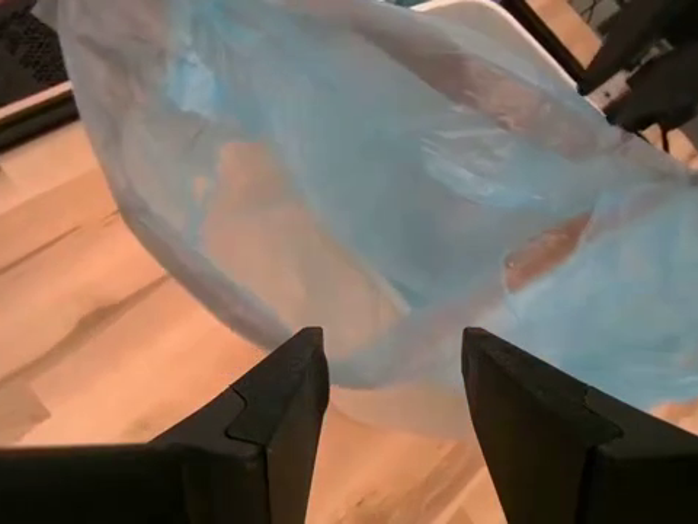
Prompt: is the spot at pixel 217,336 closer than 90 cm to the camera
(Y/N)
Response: Y

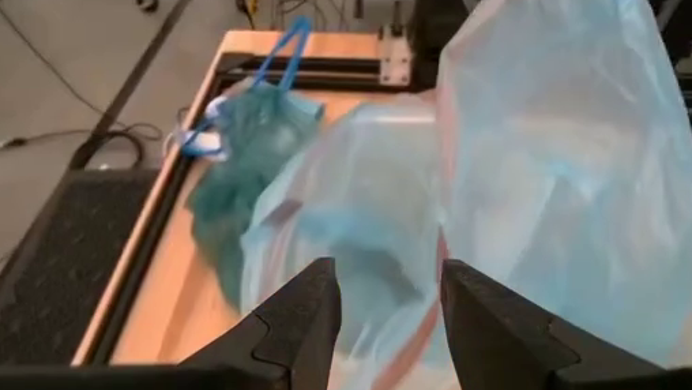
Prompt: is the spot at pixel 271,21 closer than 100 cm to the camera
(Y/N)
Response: N

